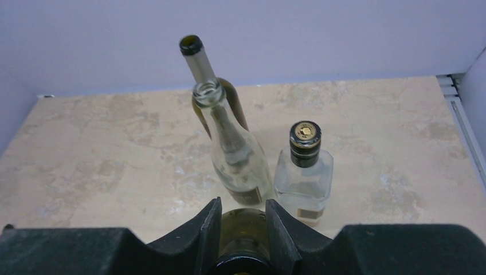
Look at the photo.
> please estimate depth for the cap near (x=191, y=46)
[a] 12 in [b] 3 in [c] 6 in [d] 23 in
[a]
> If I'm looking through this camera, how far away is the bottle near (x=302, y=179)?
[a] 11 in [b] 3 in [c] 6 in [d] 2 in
[a]
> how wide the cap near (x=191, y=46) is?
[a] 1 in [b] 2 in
[a]
